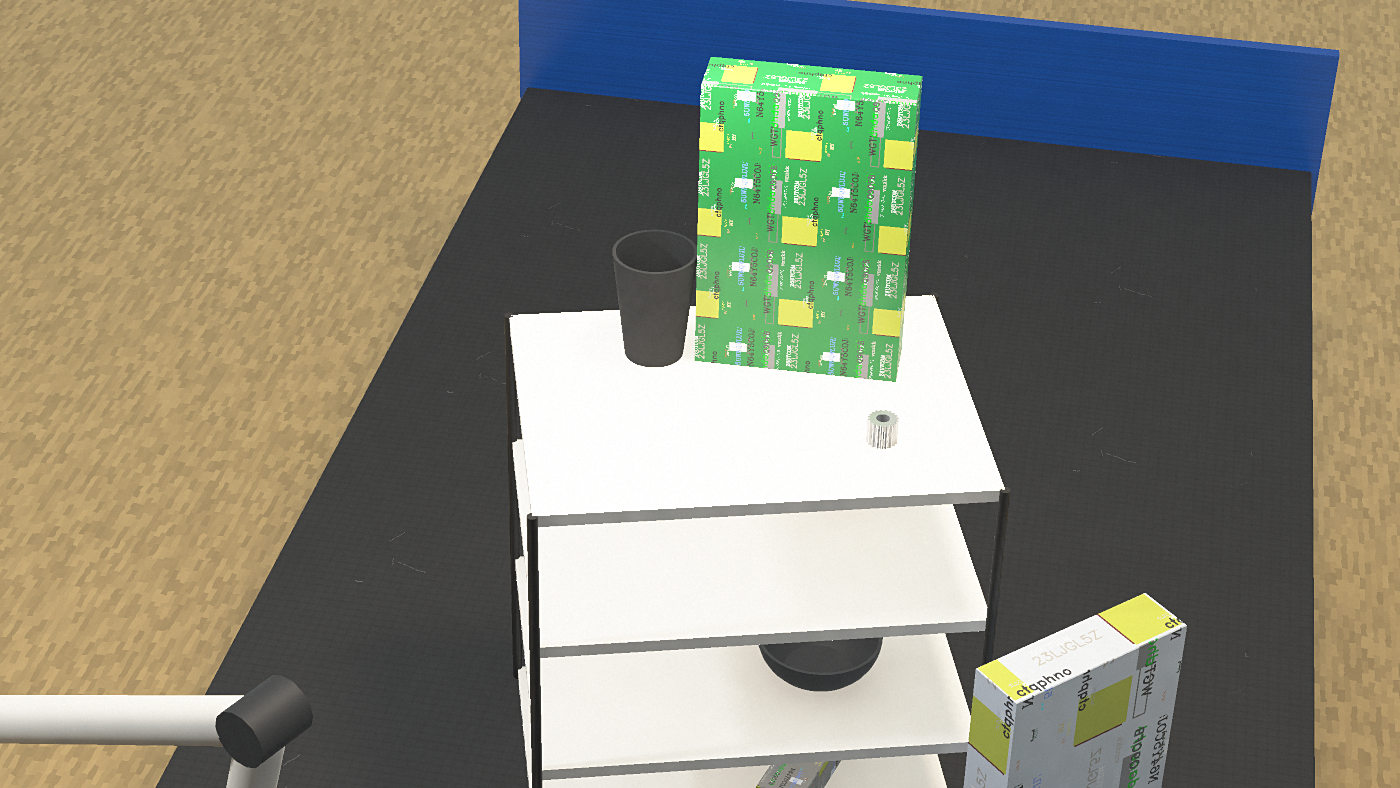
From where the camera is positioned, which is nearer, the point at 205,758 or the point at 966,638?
the point at 205,758

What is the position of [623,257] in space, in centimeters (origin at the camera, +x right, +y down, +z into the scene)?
(-6.8, -12.2, 235.3)

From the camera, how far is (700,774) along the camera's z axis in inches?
100.20

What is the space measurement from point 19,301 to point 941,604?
259.2cm

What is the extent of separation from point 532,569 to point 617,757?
0.242 m

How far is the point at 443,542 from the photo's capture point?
286.1 cm

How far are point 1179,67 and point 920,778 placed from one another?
1.354m

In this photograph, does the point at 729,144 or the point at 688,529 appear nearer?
the point at 729,144

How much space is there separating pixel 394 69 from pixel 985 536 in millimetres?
2639

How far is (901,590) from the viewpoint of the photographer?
7.659 feet

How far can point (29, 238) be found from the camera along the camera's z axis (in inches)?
183.55

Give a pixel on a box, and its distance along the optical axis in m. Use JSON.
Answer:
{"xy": [804, 217], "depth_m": 2.276}

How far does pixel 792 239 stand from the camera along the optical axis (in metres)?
2.290

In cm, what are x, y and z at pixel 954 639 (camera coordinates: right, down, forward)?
(26.5, 25.6, 274.2)

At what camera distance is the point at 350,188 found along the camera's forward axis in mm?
4833

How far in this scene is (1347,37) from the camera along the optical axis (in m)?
5.436

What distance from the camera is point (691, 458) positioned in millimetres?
2252

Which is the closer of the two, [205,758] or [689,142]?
[205,758]

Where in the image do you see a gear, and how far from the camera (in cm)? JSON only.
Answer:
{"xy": [882, 429], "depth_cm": 225.7}
